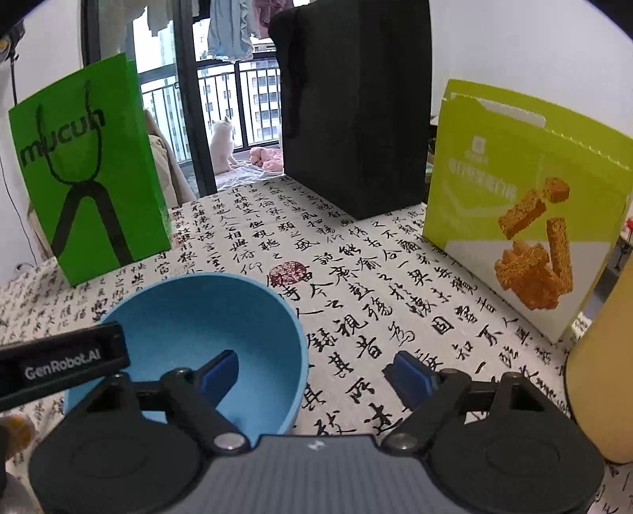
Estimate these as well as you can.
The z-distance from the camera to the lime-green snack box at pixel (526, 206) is 21 centimeters.
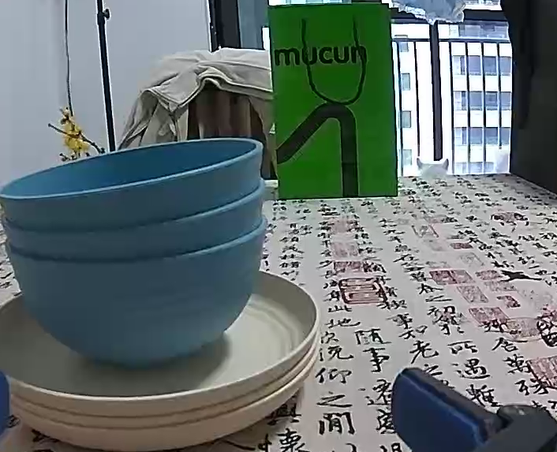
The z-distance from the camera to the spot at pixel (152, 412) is 26 centimeters.
